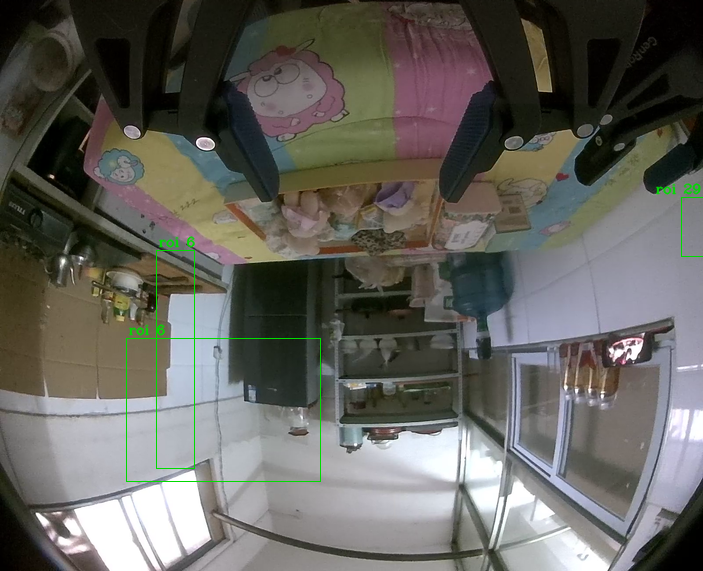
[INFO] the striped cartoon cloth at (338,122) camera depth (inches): 10.0
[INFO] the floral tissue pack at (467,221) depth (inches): 14.1
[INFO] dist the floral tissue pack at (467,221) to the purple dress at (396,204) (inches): 4.2
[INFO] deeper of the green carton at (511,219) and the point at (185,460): point at (185,460)
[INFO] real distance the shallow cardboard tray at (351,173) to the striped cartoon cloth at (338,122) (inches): 2.9
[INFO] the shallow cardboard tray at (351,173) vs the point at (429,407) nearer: shallow cardboard tray at (351,173)
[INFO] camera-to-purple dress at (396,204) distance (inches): 13.5
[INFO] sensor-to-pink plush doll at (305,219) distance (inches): 13.3
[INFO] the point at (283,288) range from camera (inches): 83.9
